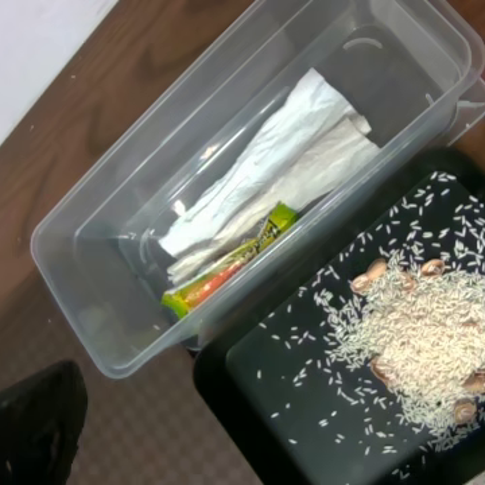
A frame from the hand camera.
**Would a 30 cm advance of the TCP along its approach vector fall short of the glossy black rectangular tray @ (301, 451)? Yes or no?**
No

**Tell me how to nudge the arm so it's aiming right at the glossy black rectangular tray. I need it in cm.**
0.4 cm to the right / 23.7 cm down

